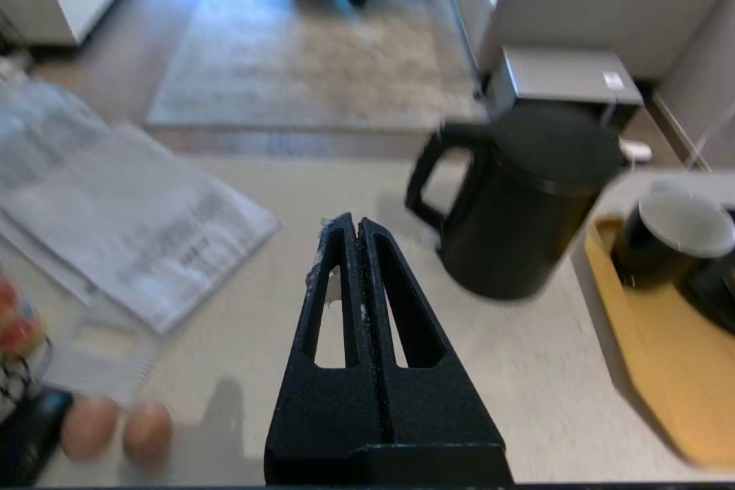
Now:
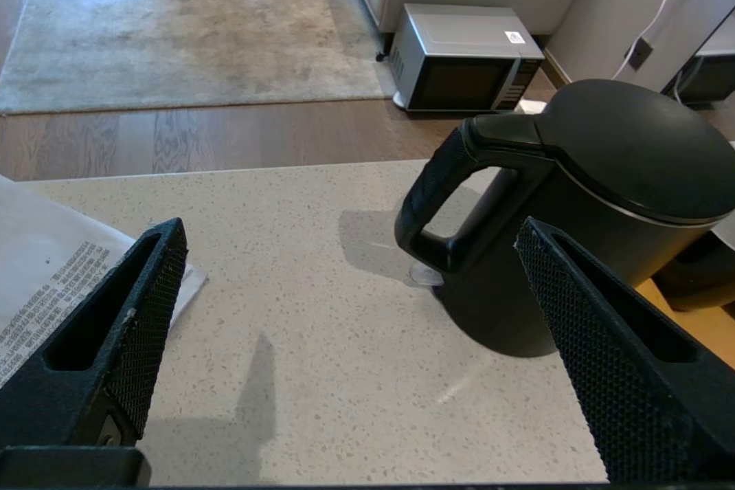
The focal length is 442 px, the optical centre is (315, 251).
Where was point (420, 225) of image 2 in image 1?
[416, 193]
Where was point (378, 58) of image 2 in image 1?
[475, 96]
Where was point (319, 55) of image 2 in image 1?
[419, 91]
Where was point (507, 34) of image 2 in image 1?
[606, 79]
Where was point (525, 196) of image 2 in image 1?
[479, 174]
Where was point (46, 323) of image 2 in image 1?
[183, 235]
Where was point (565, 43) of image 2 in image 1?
[676, 89]
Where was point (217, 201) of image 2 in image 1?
[296, 179]
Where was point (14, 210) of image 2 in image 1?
[172, 171]
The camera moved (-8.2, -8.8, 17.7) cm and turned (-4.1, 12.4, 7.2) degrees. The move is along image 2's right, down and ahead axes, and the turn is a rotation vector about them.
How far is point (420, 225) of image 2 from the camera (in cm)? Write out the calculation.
In image 1: (416, 193)
Lens distortion: small
Without the rotation = (416, 193) rotated by (4.1, -12.4, -7.2) degrees = (310, 156)
Shift in x = 310 - 420 = -110 px
Pixels from centre = 310 - 315 = -5 px
Depth = (focal length * move right - pixels from centre * move ahead) / shift = (442 * (-8.2) - (-5) * 17.7) / (-110) = (-3624.4 - (-88.5)) / (-110) = -3535.9 / (-110) = 32.1 cm
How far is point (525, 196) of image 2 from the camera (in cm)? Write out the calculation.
In image 1: (479, 174)
Lens distortion: small
Without the rotation = (479, 174) rotated by (4.1, -12.4, -7.2) degrees = (366, 132)
Shift in x = 366 - 525 = -159 px
Pixels from centre = 366 - 315 = 51 px
Depth = (focal length * move right - pixels from centre * move ahead) / shift = (442 * (-8.2) - 51 * 17.7) / (-159) = (-3624.4 - 902.7) / (-159) = -4527.1 / (-159) = 28.5 cm
